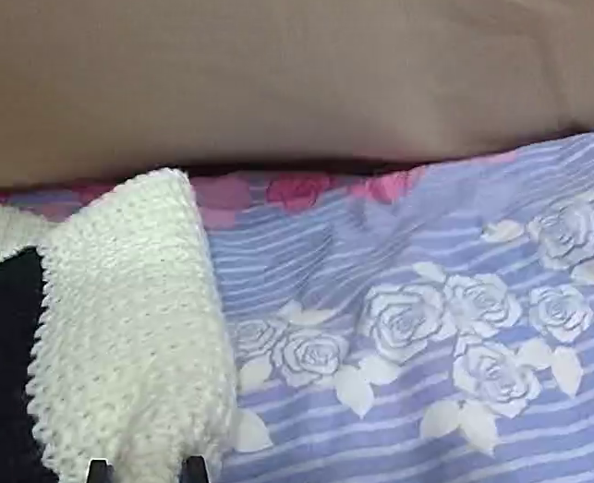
The camera sees the striped bedsheet at (563, 459) at a depth of 95 mm.
The camera sees the point at (35, 89) at a depth of 173 mm.
The camera sees the point at (266, 118) at a depth of 199 mm.
